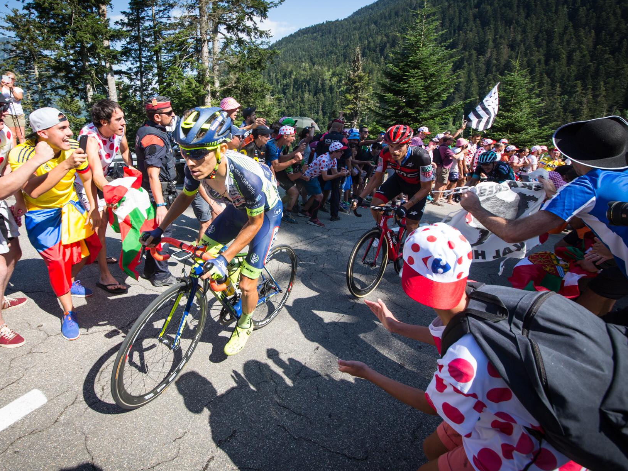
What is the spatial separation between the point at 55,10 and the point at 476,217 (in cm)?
2772

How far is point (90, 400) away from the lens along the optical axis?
2.52 m

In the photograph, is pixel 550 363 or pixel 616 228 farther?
pixel 616 228

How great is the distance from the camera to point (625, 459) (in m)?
1.08

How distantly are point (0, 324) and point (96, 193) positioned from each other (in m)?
1.53

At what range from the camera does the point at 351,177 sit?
32.5ft

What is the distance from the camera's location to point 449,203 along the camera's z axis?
1134cm

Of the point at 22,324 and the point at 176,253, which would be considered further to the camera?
the point at 22,324

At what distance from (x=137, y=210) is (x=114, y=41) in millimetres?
26317

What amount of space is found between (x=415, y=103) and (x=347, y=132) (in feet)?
52.8

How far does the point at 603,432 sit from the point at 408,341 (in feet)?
8.50

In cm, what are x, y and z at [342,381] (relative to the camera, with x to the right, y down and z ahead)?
(26, 132, 298)

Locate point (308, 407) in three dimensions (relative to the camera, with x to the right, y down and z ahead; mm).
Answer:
(-43, 1384, 2645)

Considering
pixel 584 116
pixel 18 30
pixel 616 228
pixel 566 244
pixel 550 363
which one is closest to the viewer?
pixel 550 363

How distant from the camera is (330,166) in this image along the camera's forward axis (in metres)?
7.61

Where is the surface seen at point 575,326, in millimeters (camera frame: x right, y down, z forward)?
(926, 323, 1185)

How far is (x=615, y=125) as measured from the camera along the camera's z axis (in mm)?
2381

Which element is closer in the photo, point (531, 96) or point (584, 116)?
point (531, 96)

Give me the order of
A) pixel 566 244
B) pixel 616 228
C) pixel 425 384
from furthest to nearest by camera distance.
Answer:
pixel 566 244, pixel 425 384, pixel 616 228

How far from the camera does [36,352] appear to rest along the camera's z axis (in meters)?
2.94

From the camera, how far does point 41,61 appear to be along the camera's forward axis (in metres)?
21.9

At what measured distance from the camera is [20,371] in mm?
2720

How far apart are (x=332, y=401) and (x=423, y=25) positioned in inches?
1047
